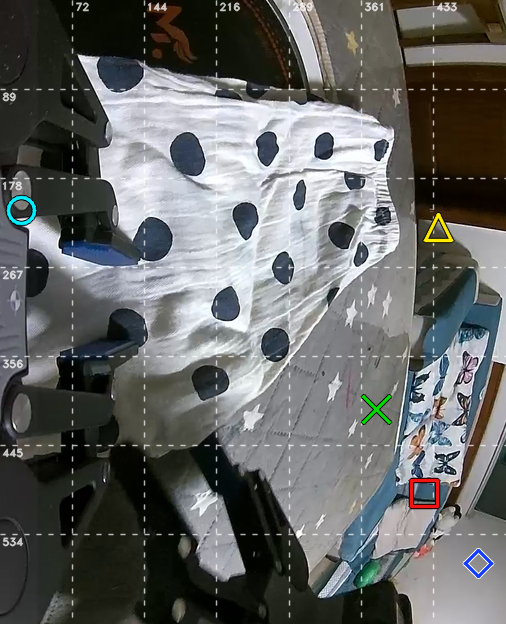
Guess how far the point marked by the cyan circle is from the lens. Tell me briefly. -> Roughly 57 millimeters.
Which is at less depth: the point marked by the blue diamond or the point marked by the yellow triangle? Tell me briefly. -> The point marked by the yellow triangle, I think.
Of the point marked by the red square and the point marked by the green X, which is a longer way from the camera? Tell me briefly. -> Probably the point marked by the red square.
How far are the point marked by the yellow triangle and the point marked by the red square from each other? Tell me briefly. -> Looks like 1805 millimeters.
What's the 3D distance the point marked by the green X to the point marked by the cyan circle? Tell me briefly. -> roughly 486 millimeters
